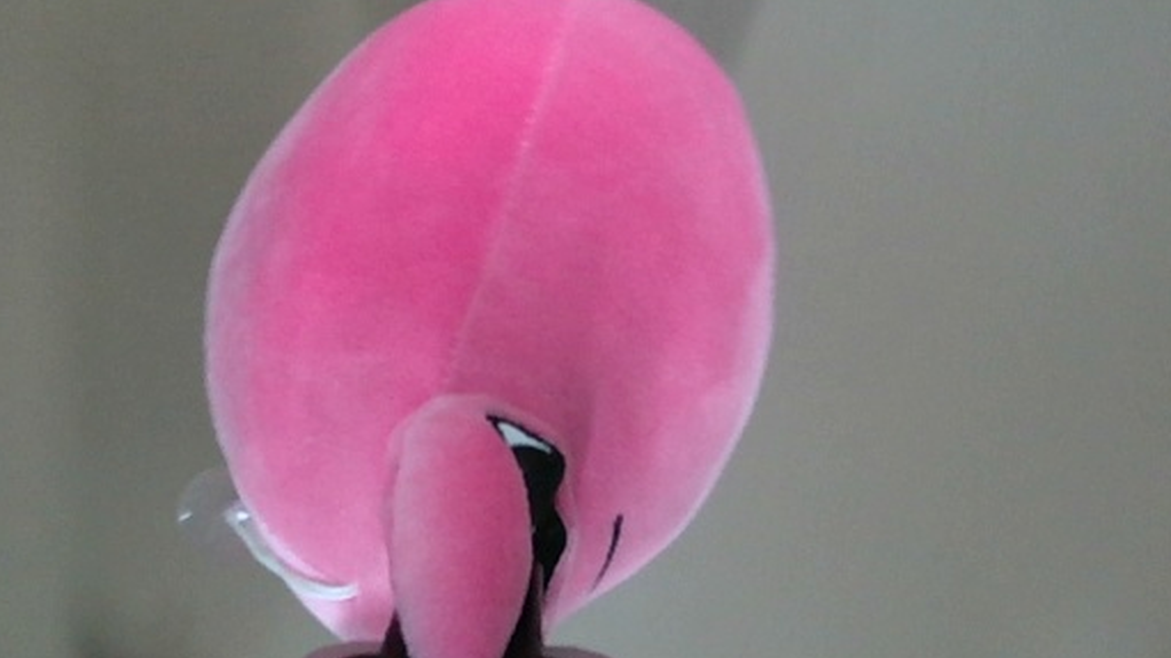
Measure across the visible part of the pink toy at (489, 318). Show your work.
Actual span ≈ 15.0 cm
Endpoints: (300, 596), (684, 33)
Apparent span = √((684 - 300)² + (596 - 33)²) = 681 px
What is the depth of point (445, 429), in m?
0.150
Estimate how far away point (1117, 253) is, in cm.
36.5
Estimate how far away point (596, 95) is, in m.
0.190
